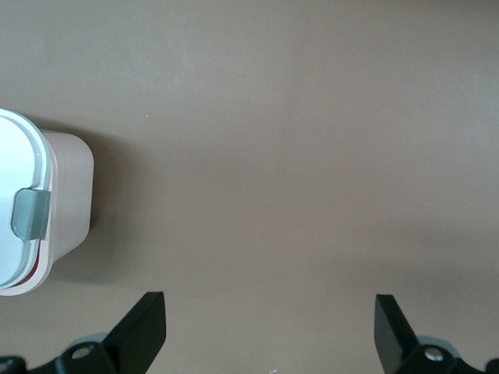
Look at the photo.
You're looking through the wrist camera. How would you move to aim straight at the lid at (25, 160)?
left 32.4cm, then up 4.4cm

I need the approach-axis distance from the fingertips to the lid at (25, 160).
28.4cm

